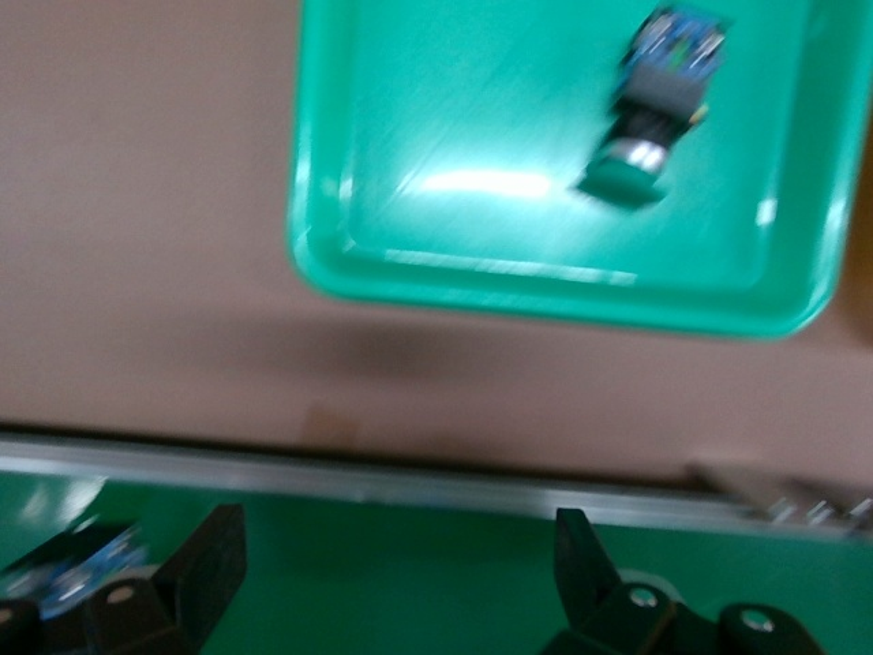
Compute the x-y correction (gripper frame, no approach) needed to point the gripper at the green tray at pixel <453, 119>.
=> right 0.019m, up 0.151m
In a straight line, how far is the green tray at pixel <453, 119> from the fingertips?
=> 0.190m
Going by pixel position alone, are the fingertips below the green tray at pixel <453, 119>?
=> yes
